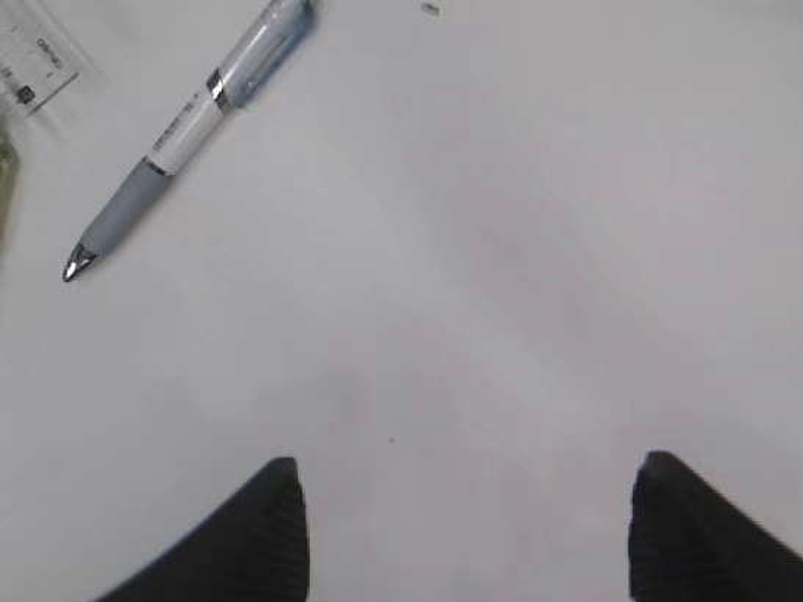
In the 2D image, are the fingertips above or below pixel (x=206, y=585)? above
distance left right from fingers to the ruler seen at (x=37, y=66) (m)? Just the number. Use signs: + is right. -0.151
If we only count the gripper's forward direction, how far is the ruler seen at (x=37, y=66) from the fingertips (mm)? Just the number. 181
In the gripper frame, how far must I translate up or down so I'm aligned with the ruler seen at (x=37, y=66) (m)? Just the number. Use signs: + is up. 0.050
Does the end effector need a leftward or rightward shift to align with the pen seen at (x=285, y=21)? left
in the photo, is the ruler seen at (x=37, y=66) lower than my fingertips no
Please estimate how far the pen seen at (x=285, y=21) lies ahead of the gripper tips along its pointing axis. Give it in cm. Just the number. 17.8
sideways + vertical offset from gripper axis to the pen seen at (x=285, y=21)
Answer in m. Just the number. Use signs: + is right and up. [-0.060, 0.065]
